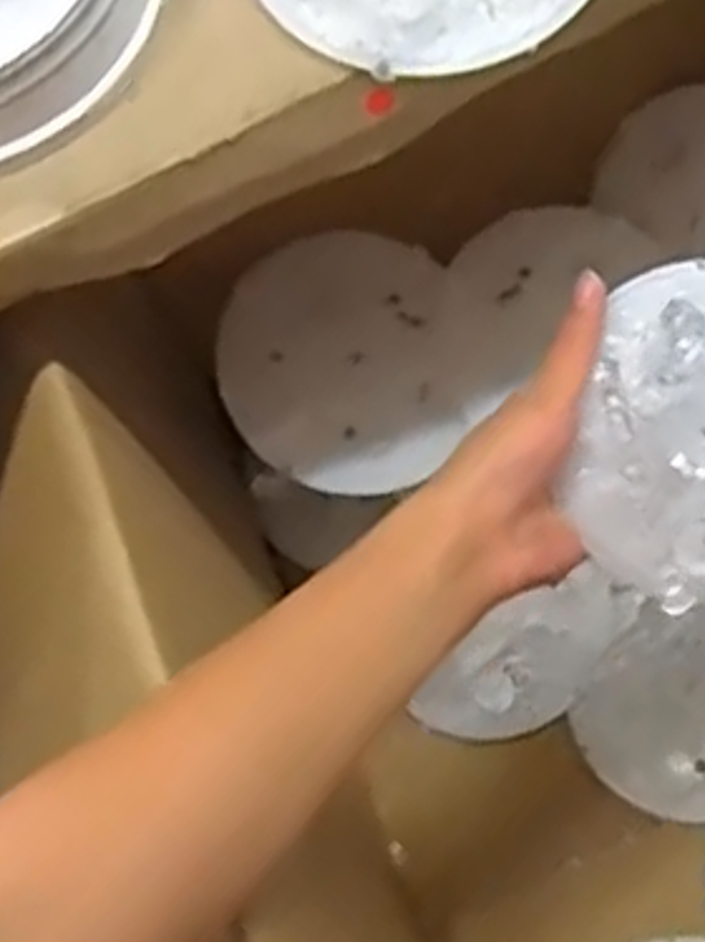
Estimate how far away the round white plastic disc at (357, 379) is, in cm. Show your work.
Edge pixels: (341, 229), (341, 495)
Physical size ≈ 12.4 cm
Apparent size = 495 − 229 = 266 px
Focal length ≈ 1440 px
Depth = focal length × physical size ÷ apparent size = 1440 × 12.4 ÷ 266 = 67.1 cm
